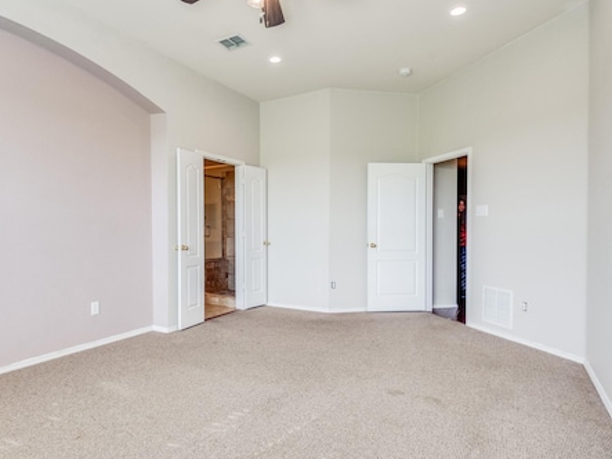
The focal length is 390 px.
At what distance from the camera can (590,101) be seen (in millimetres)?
3425

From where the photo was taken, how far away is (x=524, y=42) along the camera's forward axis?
4116 mm

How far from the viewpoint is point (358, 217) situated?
217 inches

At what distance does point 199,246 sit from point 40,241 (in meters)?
1.77

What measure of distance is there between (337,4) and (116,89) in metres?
2.32

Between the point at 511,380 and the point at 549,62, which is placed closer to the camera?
the point at 511,380

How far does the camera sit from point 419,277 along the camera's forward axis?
553 centimetres

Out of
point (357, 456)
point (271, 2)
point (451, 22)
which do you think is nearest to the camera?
point (357, 456)

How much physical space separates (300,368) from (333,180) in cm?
288

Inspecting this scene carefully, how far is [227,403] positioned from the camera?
101 inches

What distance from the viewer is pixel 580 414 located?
2.64 m

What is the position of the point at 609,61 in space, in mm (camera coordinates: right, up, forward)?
(1972, 1101, 2844)

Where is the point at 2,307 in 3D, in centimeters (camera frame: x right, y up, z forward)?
(-247, -63, 285)

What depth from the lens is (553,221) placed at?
3810 millimetres

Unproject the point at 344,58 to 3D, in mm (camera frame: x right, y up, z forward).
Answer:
(402, 1902, 4456)

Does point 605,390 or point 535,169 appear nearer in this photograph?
point 605,390

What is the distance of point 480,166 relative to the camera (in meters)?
4.61

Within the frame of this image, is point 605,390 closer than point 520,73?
Yes

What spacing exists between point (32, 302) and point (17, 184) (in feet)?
3.31

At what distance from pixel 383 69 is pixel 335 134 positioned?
1010 millimetres

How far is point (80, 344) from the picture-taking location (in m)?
3.48

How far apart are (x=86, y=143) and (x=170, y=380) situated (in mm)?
2389

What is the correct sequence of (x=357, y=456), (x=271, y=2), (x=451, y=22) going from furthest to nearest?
(x=451, y=22), (x=271, y=2), (x=357, y=456)
